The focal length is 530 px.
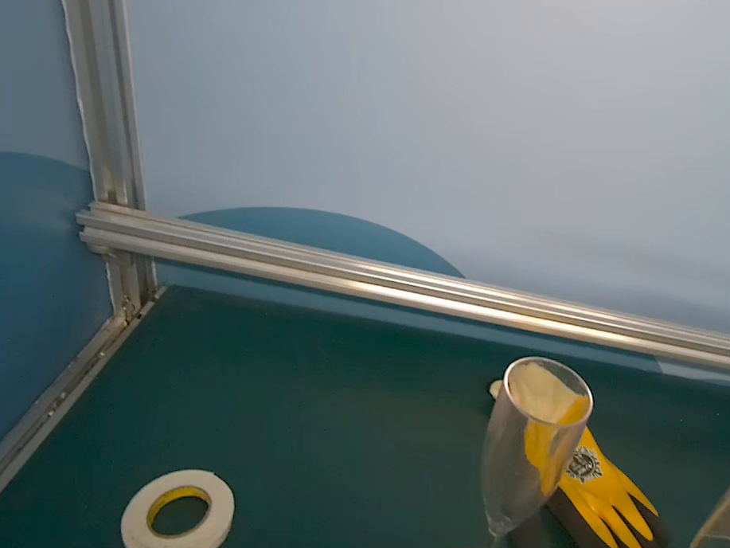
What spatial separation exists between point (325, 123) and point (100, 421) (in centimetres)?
31.0

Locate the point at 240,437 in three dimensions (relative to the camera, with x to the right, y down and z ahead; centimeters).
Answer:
(-10.0, 13.4, 51.6)

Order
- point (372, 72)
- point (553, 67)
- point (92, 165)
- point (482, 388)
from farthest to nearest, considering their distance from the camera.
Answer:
point (92, 165), point (482, 388), point (372, 72), point (553, 67)

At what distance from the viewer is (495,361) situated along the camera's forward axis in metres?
0.613

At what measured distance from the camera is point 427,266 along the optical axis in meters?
0.619

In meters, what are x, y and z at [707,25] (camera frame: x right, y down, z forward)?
(0.309, -0.212, 0.429)

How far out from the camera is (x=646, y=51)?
45.3 cm

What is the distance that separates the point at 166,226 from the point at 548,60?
40.8cm

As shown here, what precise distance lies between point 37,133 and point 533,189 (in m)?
0.449

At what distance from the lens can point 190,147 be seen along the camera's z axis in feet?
1.979

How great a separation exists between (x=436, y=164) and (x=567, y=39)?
17.1cm

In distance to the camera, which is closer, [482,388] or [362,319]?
[482,388]

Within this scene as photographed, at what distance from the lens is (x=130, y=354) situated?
0.586 metres

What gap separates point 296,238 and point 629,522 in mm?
435

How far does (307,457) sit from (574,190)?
35.5cm

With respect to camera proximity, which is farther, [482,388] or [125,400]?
[482,388]

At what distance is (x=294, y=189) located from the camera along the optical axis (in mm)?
603

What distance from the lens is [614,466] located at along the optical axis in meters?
0.481

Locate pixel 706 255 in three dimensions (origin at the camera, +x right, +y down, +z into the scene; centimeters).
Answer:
(39.0, -1.9, 54.0)

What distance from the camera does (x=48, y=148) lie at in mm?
577

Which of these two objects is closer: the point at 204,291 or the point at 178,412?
the point at 178,412

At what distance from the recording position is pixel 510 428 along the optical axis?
0.293 m

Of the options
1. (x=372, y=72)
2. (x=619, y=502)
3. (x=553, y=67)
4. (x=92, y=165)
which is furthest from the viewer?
(x=92, y=165)
